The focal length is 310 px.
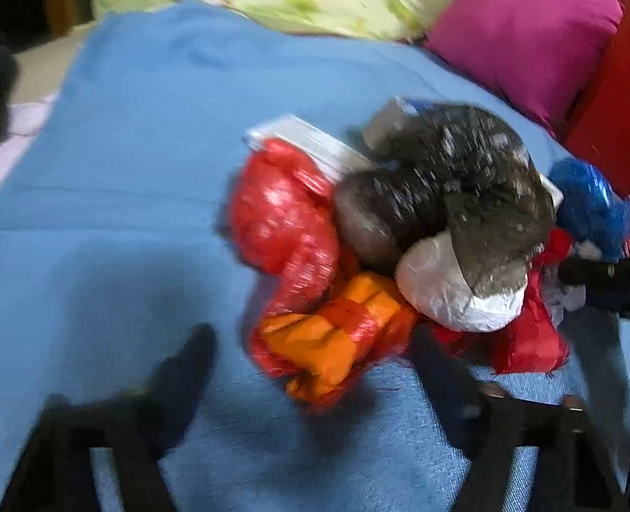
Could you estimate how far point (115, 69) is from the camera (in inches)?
11.27

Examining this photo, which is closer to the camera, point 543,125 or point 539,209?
point 539,209

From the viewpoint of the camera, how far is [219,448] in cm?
10.3

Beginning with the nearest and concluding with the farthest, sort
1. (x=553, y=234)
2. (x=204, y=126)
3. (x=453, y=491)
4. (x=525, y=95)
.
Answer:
(x=453, y=491), (x=553, y=234), (x=204, y=126), (x=525, y=95)

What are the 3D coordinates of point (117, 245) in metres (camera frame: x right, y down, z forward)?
(-0.116, -0.006, 0.152)

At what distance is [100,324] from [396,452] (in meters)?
0.153

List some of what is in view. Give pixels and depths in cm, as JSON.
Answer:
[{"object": "dark crinkly bag", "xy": [455, 185], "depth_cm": 12.2}, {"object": "white bag", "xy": [451, 284], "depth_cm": 10.3}, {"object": "orange wrapper", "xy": [336, 339], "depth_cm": 10.8}, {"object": "red bag", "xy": [282, 215], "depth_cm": 13.5}]

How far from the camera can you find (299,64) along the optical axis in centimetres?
34.4

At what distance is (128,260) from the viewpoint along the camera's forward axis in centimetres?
14.8

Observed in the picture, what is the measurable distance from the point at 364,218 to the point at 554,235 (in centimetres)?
10.5

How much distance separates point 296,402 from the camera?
0.120 m

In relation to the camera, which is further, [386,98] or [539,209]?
[386,98]

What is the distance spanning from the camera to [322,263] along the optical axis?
0.430 feet

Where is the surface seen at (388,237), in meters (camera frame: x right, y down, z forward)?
(0.033, -0.008, 0.132)

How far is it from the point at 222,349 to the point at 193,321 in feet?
0.067

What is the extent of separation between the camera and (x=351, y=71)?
0.339m

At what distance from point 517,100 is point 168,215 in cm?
51.0

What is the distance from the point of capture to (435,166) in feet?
0.421
